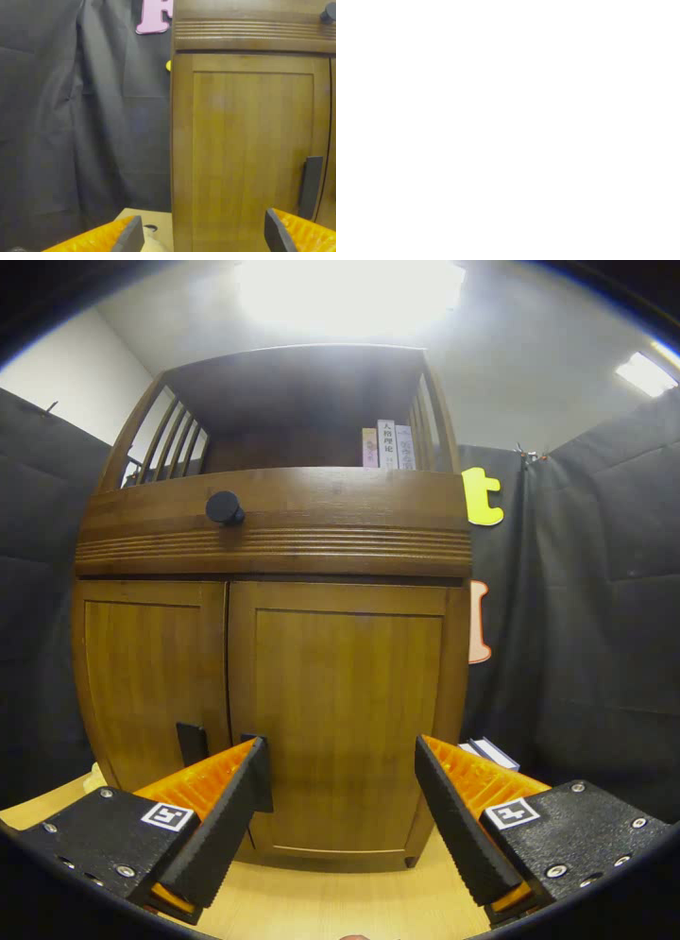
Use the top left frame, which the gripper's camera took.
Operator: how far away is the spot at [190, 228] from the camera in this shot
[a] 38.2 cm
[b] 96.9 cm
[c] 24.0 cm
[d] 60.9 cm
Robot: a
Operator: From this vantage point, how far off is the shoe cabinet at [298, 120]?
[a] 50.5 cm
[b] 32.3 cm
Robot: b
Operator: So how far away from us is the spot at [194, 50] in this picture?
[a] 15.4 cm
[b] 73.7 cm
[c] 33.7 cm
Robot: c
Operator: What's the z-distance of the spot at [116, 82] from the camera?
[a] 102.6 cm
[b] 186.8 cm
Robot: a
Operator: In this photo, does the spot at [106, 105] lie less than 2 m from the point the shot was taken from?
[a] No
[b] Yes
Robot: b
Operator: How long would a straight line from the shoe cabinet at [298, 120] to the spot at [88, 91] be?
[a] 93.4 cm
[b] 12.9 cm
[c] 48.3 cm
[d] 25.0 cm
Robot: a
